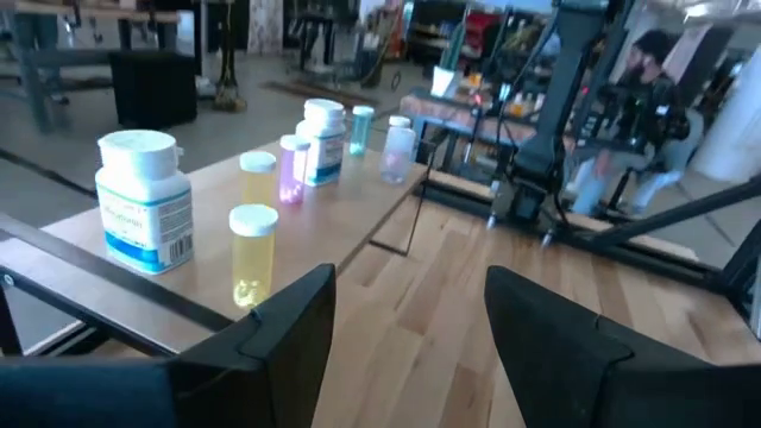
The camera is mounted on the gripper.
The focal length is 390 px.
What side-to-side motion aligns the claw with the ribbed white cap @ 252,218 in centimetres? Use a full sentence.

Lining my fingers up with the ribbed white cap @ 252,218 takes a sideways move of 8.2cm to the left.

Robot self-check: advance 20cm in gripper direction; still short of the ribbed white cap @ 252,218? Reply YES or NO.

NO

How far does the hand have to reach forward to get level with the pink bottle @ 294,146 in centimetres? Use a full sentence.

In the gripper's forward direction, the gap from the tips to the pink bottle @ 294,146 measures 24.0cm.

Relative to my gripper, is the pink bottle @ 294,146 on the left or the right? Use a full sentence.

The pink bottle @ 294,146 lies to the gripper's left.

